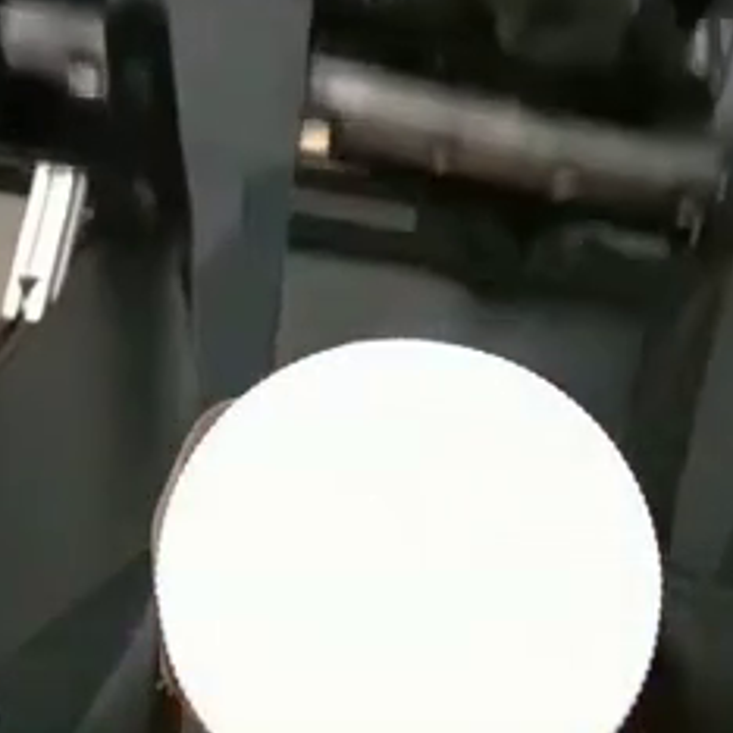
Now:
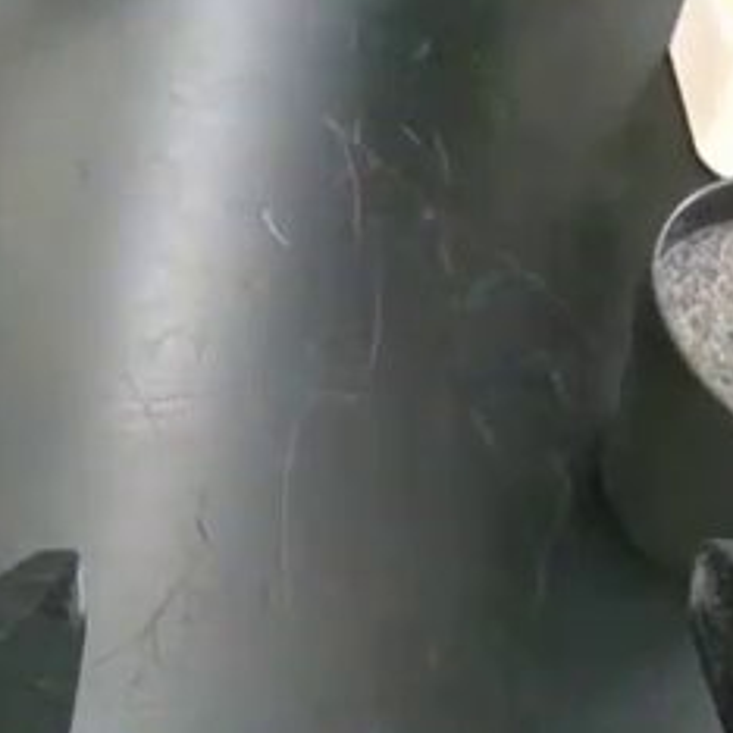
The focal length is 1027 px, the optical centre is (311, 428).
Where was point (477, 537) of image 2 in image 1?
out of view
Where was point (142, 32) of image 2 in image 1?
hidden
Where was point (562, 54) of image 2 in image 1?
out of view
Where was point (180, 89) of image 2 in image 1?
hidden
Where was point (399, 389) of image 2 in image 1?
out of view
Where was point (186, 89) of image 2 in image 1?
hidden
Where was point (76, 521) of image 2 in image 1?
out of view
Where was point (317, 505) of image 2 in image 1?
out of view
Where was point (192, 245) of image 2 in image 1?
out of view
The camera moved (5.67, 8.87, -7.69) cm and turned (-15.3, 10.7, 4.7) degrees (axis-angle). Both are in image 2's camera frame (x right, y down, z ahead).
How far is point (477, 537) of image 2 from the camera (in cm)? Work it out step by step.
Match in image 1: out of view, so can't triangulate
Depth ~ 34.4 cm
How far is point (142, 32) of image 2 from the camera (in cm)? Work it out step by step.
Match in image 1: hidden, so can't triangulate
Depth ~ 48.4 cm
